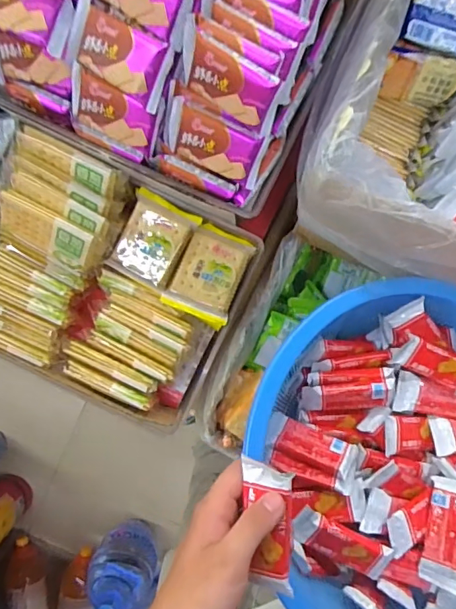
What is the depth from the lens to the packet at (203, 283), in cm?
53.4
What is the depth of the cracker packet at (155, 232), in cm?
53.1
